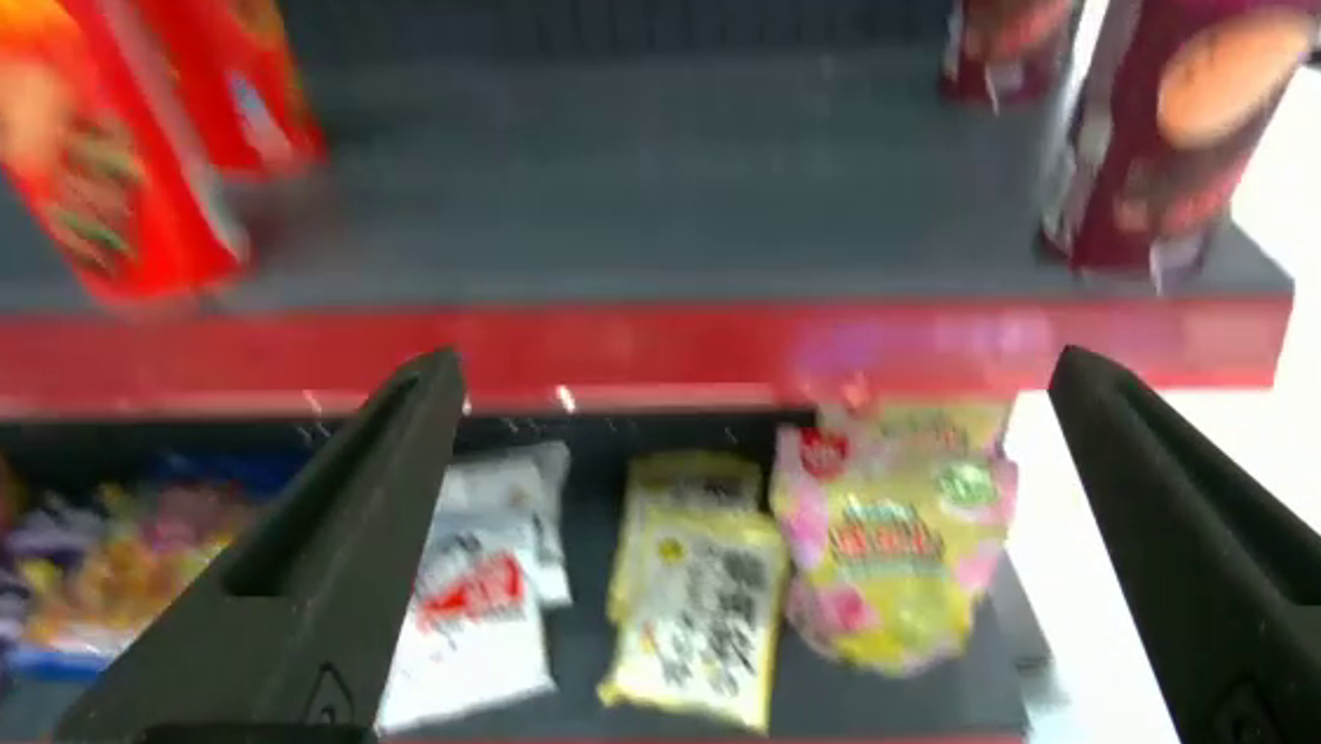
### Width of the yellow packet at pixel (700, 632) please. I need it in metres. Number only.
0.128

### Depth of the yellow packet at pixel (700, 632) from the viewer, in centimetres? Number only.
65.6

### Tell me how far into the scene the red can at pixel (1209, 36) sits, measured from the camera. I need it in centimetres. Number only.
24.4

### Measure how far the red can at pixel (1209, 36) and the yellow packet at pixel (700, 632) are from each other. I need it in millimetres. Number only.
541

